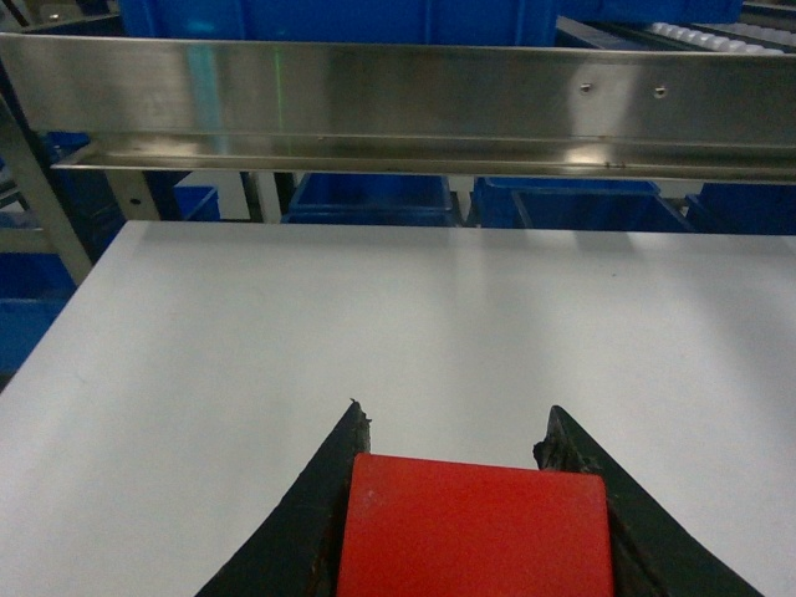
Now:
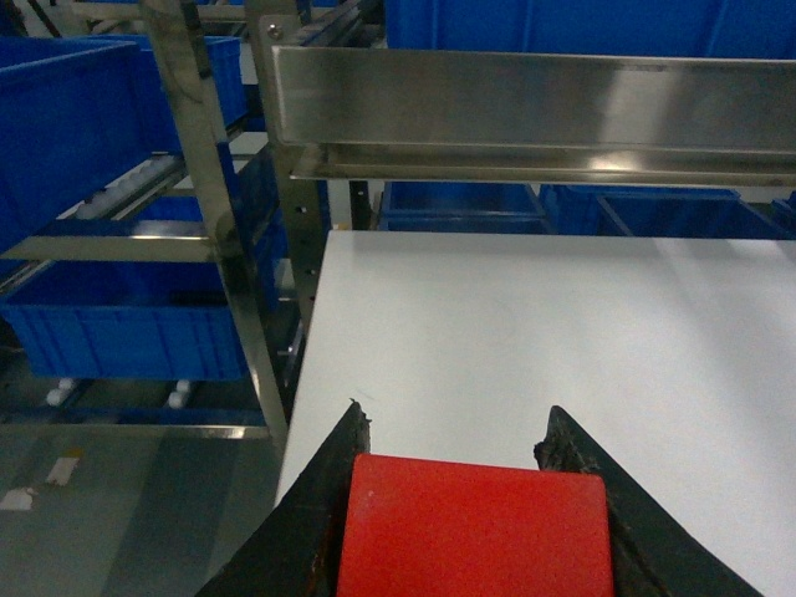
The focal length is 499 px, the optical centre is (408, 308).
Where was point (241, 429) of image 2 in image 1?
hidden
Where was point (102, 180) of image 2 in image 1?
out of view
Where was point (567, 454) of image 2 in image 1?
on the gripper
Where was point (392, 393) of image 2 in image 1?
[105, 379]
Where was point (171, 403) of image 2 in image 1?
hidden
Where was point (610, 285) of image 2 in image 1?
[378, 275]
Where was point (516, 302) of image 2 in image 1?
[274, 292]
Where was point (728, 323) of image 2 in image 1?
[481, 314]
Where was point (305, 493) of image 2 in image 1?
on the gripper
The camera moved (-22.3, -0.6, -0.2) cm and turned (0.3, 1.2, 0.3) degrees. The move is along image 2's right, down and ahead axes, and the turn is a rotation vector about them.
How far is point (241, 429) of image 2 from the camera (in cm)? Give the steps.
In image 1: hidden, so can't triangulate
Depth by eye: about 90.2 cm
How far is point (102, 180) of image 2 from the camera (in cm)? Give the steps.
In image 1: out of view, so can't triangulate
Depth by eye: about 71.5 cm
